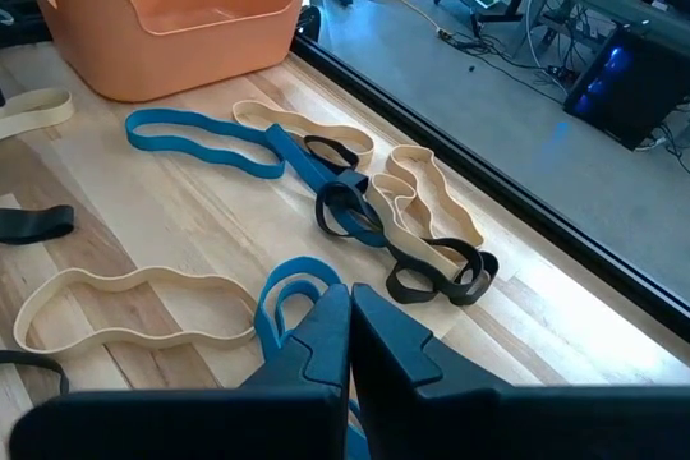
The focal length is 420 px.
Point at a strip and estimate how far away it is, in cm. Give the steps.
Position in the image: (15, 228)
Opposite edges: (28, 210), (29, 243)
Size in the image = √((29 − 28)² + (243 − 210)²) = 33 px
Physical size ≈ 2.4 cm
Distance = focal length × physical size / size in the image = 420 × 2.4 / 33 = 30.5 cm
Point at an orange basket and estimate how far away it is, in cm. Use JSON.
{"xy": [148, 49], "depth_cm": 37.5}
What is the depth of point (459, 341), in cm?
30.5
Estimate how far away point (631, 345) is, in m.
0.330
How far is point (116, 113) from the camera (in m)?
0.405
